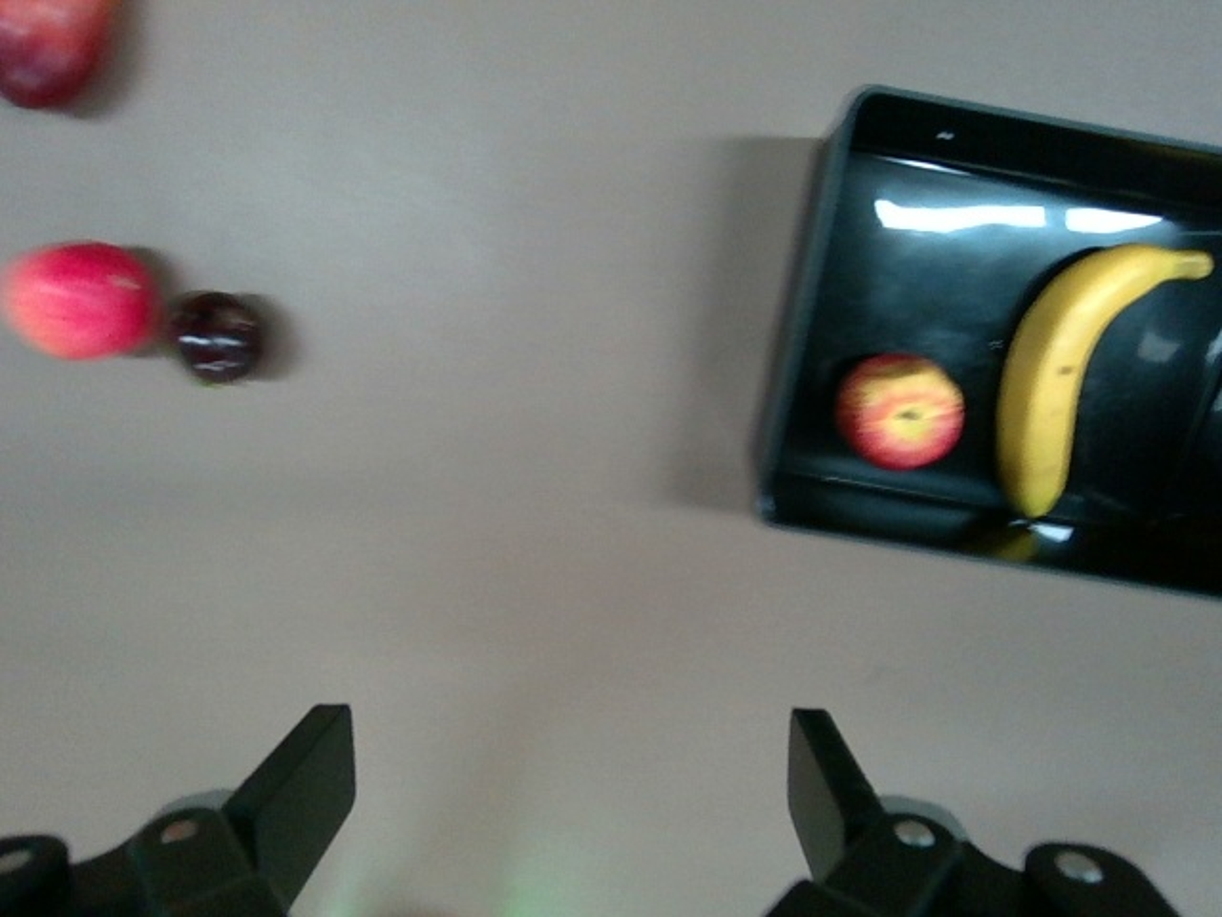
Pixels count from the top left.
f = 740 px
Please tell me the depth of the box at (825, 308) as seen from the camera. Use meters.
Approx. 0.500m
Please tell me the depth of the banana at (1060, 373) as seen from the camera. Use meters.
Approx. 0.464m
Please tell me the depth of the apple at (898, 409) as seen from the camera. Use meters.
Approx. 0.450m
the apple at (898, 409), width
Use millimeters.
Approx. 76mm
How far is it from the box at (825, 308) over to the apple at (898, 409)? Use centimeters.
Approx. 9.3cm
